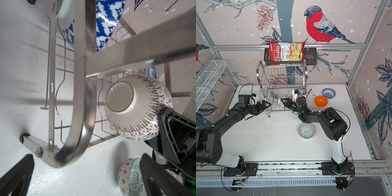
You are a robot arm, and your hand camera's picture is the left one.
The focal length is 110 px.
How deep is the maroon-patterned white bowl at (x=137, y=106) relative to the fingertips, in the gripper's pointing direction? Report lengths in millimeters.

71

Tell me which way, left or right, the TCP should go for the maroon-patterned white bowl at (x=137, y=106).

right

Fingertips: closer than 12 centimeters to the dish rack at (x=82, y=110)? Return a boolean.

True

